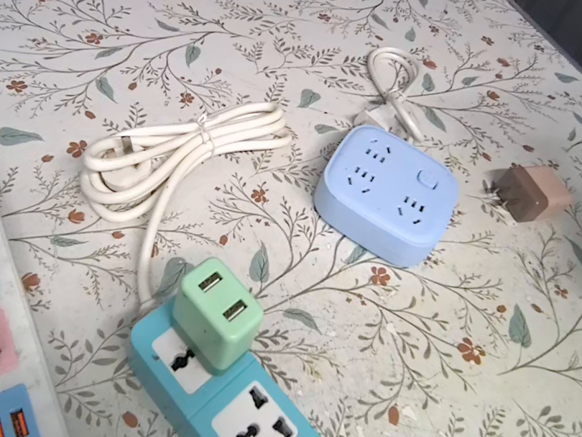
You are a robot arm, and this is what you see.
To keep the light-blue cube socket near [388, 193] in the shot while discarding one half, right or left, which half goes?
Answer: left
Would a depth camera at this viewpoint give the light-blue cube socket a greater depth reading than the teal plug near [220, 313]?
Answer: yes
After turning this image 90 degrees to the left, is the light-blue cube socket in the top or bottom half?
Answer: top
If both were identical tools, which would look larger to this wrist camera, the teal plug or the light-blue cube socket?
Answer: the teal plug
